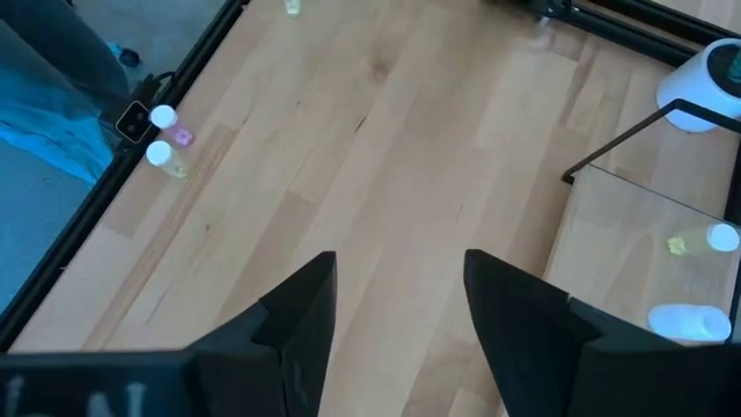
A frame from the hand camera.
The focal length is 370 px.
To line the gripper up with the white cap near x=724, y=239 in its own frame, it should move 13.3 inches right and 4.1 inches down.
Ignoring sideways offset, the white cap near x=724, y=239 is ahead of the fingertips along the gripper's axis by 9.2 inches.
